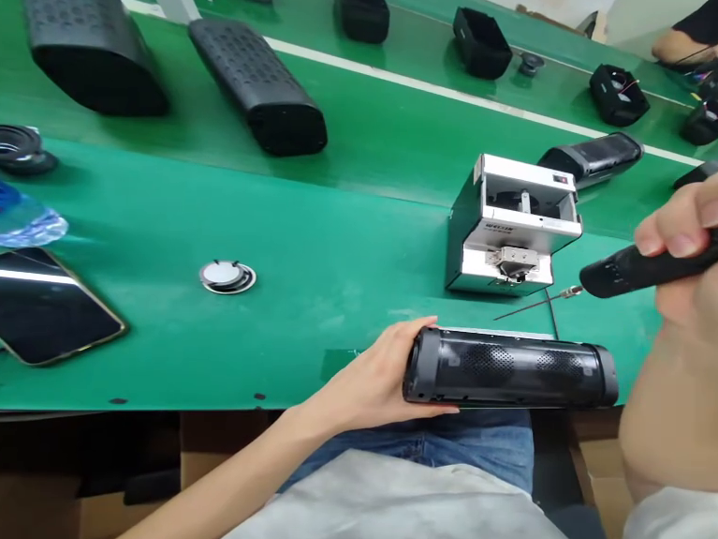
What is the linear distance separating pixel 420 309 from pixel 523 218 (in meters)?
0.199

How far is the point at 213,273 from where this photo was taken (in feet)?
1.307

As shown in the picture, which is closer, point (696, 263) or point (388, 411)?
point (696, 263)

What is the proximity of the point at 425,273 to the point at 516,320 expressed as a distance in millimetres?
162

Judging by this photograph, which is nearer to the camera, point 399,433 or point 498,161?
point 498,161

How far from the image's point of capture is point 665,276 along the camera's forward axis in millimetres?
117

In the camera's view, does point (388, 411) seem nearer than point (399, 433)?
Yes

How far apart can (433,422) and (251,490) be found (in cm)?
26.4

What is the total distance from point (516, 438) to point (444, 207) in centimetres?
53.0

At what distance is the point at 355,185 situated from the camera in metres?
0.513

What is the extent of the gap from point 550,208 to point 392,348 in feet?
1.026

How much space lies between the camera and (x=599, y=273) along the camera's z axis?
0.151m

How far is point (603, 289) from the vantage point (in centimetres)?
14.8

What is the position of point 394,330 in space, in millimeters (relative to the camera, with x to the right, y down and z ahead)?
(36, 84, 305)

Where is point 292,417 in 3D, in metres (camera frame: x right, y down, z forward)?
(-0.060, 0.184, 0.295)

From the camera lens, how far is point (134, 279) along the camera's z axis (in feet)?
1.430

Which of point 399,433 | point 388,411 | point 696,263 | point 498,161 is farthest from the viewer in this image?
point 399,433

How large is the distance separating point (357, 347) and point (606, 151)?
618mm

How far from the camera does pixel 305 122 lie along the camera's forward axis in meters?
0.478

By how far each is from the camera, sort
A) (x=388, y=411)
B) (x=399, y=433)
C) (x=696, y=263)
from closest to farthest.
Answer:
(x=696, y=263) → (x=388, y=411) → (x=399, y=433)

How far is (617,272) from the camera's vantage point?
0.137m

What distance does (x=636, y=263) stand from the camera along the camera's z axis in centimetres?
12.6

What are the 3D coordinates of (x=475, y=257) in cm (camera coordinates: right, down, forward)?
(13.8, -2.2, 33.9)
